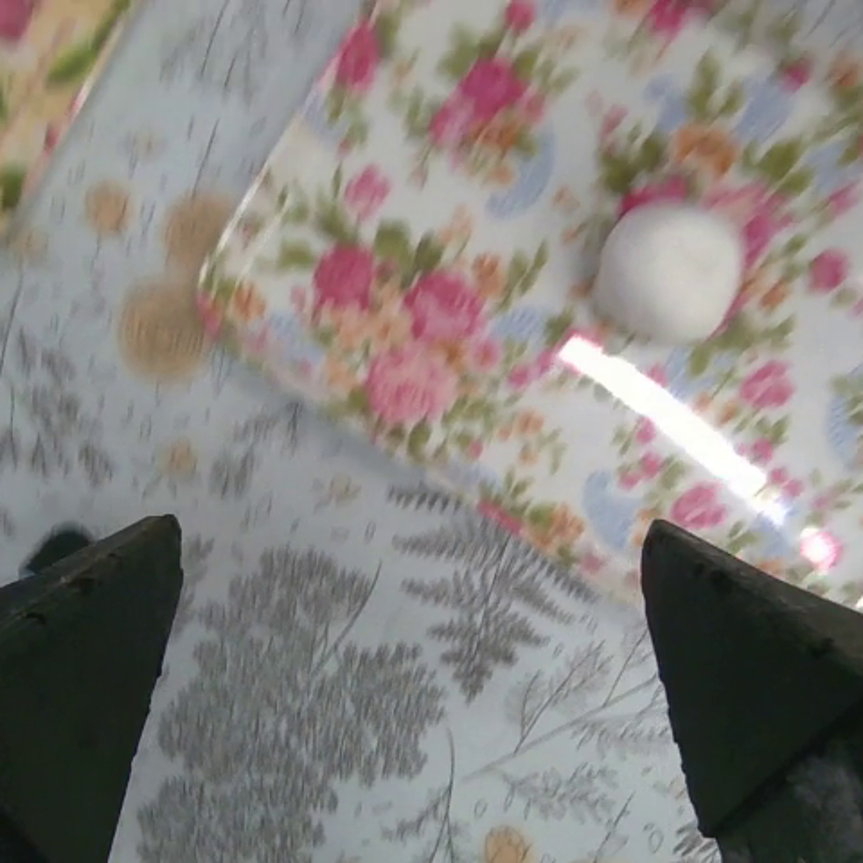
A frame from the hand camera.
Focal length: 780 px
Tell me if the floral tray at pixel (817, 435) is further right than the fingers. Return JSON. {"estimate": true}
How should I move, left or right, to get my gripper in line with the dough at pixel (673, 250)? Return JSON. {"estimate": "right"}
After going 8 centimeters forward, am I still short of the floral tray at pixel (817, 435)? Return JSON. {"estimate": true}
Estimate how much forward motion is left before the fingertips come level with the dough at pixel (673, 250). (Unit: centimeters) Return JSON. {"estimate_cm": 13.5}
